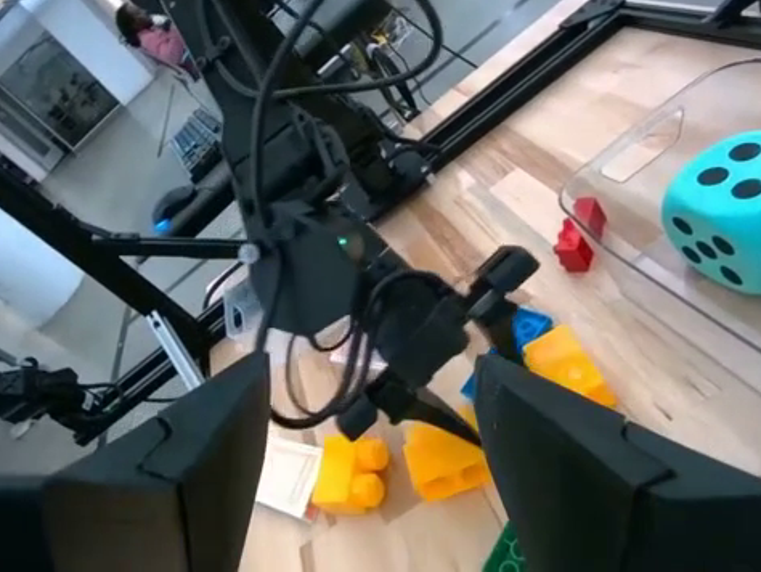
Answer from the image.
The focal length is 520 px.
distance from camera to the turquoise die @ (747, 192)?
Close to 0.329 m.
State the lateral offset of the turquoise die @ (747, 192) with respect to the gripper tips.
For the turquoise die @ (747, 192): 0.258 m to the right.
